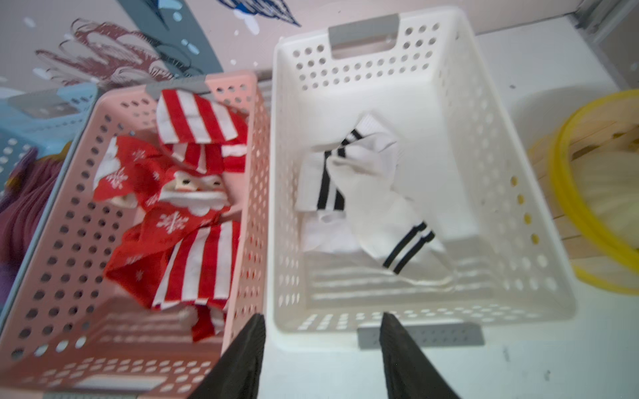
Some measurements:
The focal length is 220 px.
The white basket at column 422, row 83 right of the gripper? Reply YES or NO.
YES
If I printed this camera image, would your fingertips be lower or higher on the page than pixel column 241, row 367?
The fingertips are higher in the camera image.
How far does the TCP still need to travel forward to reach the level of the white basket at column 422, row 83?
It's 27.8 cm.
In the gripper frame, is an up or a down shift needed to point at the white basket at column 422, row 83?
Move the gripper up.
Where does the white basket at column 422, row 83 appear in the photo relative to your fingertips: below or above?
The white basket at column 422, row 83 appears above the fingertips in the photo.
